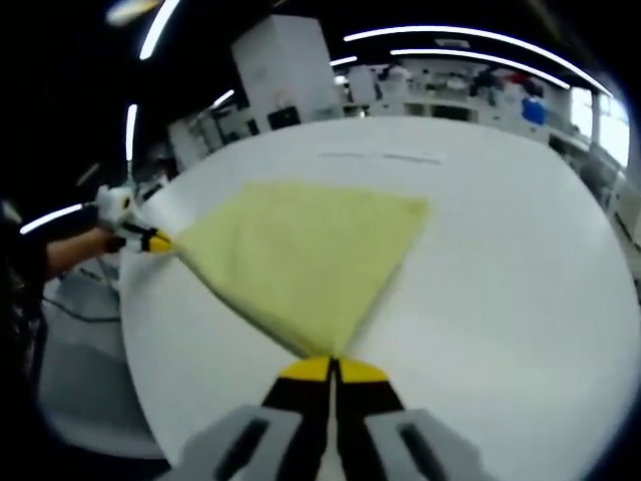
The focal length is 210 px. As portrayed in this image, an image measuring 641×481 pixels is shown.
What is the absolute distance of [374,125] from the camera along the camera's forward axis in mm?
674

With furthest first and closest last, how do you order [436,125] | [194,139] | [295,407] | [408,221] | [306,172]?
[194,139] → [436,125] → [306,172] → [408,221] → [295,407]

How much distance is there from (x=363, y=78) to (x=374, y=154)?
2.057 meters

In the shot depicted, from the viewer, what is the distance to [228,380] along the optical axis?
0.444ft

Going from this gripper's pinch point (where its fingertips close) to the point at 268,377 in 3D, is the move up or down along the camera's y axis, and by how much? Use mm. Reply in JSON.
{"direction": "down", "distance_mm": 34}

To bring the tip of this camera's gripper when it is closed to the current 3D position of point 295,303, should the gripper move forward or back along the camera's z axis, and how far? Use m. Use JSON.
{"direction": "forward", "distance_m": 0.034}

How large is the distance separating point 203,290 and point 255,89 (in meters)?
2.861

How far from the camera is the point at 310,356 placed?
13.3 cm

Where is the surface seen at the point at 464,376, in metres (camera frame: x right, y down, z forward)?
(0.090, 0.079, 0.102)

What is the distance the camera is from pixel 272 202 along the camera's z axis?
0.326 meters

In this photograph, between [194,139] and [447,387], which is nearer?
[447,387]

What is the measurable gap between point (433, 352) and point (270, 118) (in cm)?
274.5

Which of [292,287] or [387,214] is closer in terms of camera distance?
[292,287]

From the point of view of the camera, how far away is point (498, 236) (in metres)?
0.177

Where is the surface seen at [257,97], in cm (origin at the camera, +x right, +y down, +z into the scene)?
(-90.6, -203.2, 200.3)

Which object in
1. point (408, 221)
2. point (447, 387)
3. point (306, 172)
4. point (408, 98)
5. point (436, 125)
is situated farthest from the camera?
point (408, 98)

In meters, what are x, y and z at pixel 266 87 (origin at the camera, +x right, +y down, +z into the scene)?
(-0.763, -2.083, 1.882)

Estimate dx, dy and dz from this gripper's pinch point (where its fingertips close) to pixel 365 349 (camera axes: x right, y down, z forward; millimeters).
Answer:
(14, 9, 9)

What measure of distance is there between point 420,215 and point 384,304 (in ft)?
0.373

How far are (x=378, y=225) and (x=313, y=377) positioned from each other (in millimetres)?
162

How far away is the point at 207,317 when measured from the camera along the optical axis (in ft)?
0.619

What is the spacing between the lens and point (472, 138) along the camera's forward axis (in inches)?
17.10

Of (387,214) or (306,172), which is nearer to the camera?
(387,214)

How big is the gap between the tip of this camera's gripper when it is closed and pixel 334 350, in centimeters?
1.0

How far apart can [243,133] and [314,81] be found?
295.2cm

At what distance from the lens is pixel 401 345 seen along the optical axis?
0.436 ft

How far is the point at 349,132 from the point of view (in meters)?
0.636
